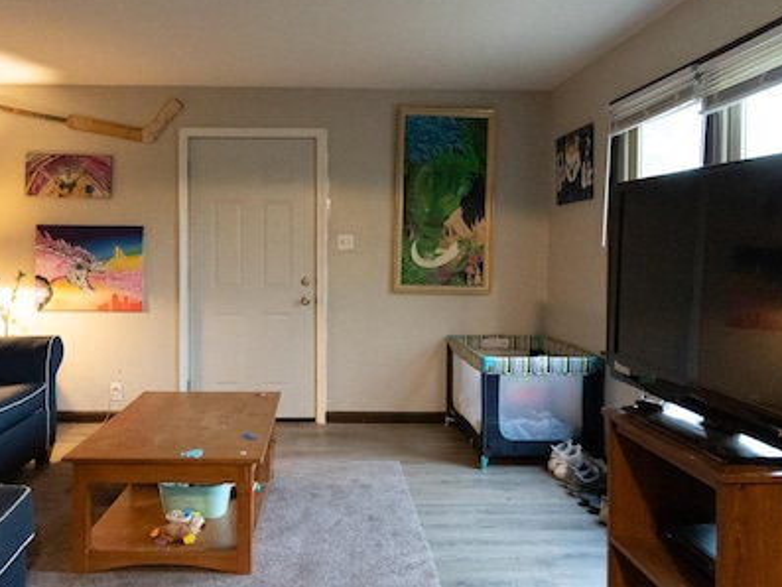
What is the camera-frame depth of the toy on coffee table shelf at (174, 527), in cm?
217.0
